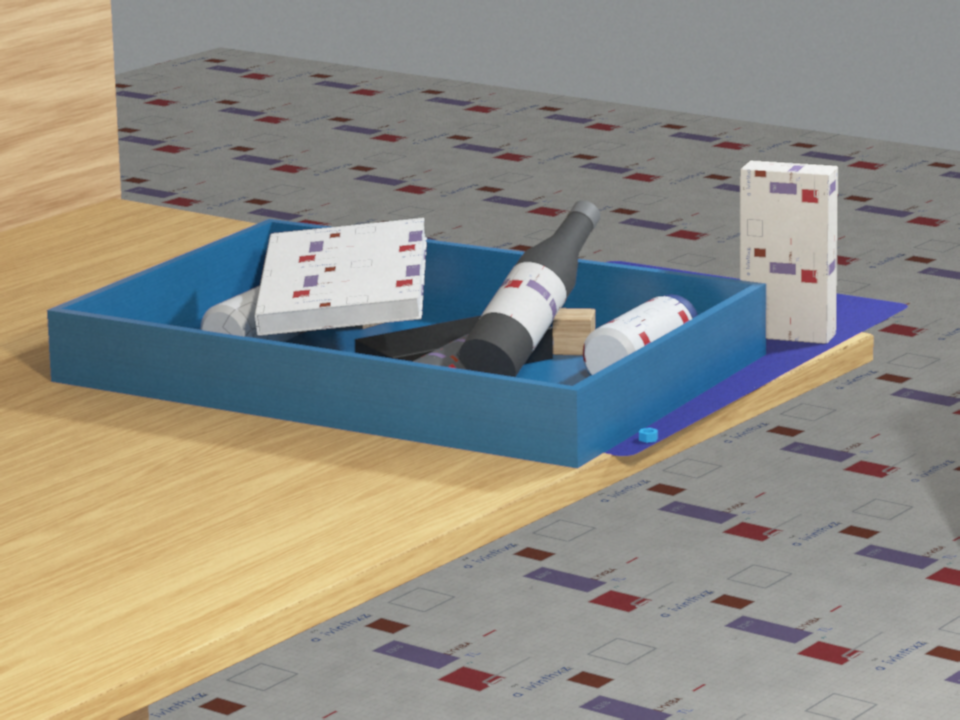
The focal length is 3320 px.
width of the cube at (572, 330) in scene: 0.04 m
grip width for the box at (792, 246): 0.10 m
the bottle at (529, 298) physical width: 0.06 m
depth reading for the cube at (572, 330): 3.36 m
